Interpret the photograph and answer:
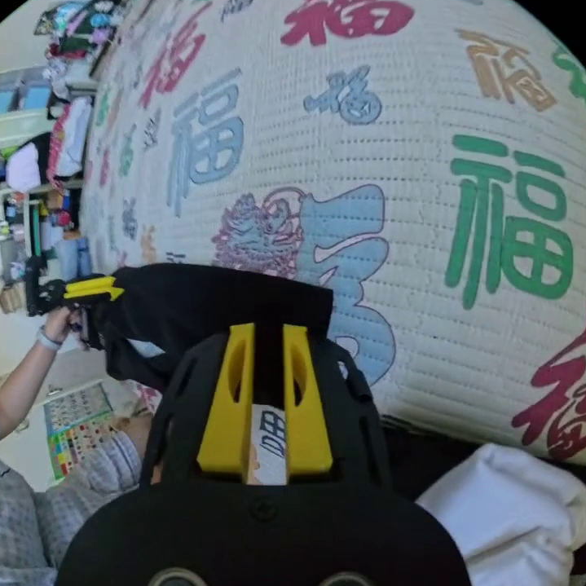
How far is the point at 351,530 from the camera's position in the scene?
33 millimetres

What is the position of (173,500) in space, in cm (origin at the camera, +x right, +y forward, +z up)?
(-2.8, 3.5, -4.8)

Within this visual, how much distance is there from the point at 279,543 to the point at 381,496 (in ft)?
0.090

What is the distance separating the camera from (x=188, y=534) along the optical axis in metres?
0.028

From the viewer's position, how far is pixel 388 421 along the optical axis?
15.7cm

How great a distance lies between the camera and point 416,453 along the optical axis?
121 millimetres

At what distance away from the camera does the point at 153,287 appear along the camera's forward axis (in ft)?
0.902

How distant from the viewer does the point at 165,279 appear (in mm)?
259

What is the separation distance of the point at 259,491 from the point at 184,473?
0.074 ft

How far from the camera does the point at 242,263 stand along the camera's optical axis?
21.3cm

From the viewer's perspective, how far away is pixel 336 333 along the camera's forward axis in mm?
172

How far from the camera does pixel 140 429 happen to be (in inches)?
21.15

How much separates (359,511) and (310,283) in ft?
0.496

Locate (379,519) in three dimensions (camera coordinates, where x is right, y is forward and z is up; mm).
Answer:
(23, 35, -51)

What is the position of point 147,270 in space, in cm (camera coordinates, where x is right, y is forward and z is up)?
(-20.2, 28.5, 3.8)
